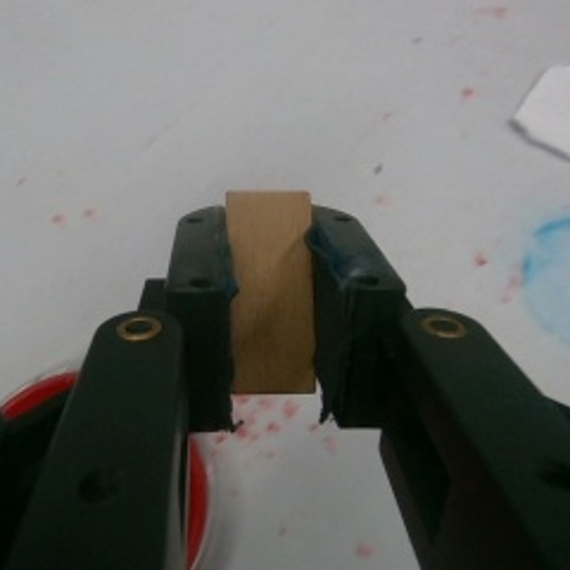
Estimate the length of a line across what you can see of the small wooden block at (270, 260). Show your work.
True size ≈ 3.9 cm
Endpoints: (269, 190), (273, 392)
Apparent size = √((273 - 269)² + (392 - 190)²) = 202 px
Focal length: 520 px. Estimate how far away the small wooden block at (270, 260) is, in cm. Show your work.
Distance from the camera = focal length · true size / apparent size = 520 · 3.9 / 202 = 10.0 cm
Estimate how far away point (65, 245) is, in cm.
19.2
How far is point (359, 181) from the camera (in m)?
0.19
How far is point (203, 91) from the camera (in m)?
0.21
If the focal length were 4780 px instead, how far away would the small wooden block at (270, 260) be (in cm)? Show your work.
Distance from the camera = focal length · true size / apparent size = 4780 · 3.9 / 202 = 92.3 cm
